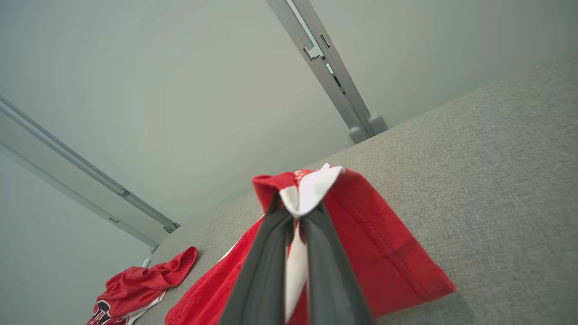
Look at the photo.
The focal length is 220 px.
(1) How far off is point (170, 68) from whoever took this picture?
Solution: Roughly 54.9 cm.
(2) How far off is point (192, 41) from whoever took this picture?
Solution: Roughly 50.4 cm.
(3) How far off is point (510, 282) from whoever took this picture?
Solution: Roughly 13.3 cm.
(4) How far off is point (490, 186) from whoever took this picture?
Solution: Roughly 18.1 cm.
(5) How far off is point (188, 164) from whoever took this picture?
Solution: Roughly 75.2 cm.
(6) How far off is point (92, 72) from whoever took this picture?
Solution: Roughly 55.6 cm.
